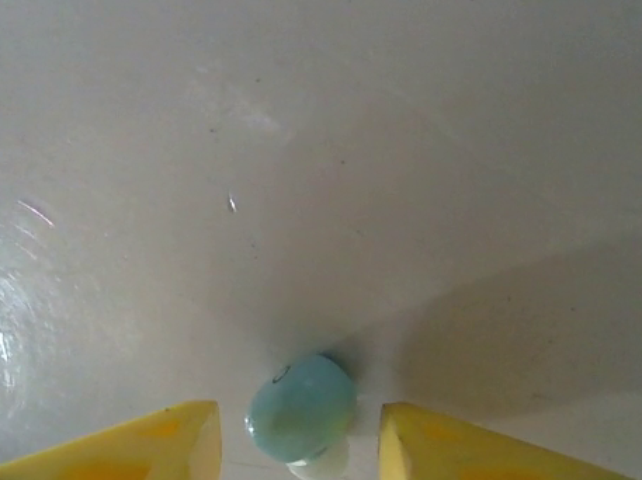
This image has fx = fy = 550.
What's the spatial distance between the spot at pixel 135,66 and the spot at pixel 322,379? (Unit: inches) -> Approximately 2.3 in
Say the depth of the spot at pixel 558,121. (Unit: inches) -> Approximately 2.6 in
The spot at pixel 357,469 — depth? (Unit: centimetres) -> Approximately 11.2 cm
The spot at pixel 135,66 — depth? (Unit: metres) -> Approximately 0.081 m
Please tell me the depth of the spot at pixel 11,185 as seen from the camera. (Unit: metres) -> Approximately 0.104 m
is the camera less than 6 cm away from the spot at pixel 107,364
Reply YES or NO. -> NO
